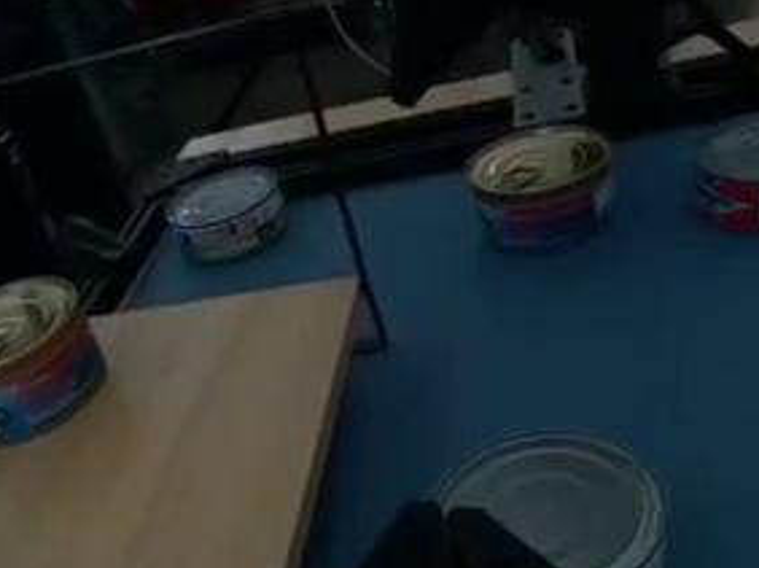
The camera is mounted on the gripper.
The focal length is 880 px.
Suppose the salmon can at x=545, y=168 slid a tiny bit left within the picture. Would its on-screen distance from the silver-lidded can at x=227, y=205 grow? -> no
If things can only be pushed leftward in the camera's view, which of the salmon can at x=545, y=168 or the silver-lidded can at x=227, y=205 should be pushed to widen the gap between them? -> the silver-lidded can
